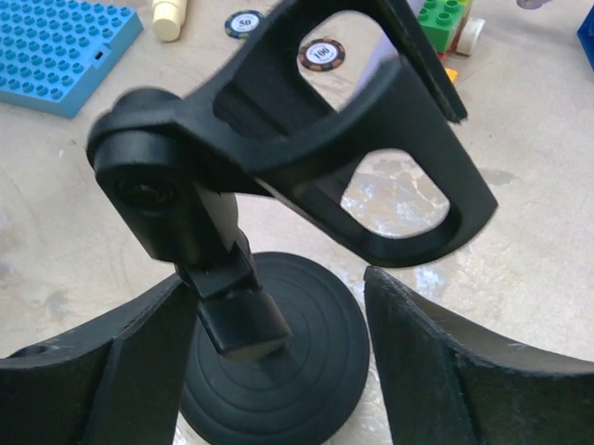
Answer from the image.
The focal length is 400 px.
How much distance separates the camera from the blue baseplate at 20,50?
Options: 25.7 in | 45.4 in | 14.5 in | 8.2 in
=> 14.5 in
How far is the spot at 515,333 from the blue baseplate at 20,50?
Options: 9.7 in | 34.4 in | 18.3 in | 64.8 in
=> 18.3 in
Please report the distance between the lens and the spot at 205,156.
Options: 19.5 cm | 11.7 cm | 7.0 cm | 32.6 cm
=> 7.0 cm
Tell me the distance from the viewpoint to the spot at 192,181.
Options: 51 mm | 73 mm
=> 73 mm
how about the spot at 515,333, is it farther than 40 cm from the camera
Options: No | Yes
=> No
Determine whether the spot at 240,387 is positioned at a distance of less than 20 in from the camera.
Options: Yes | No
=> Yes
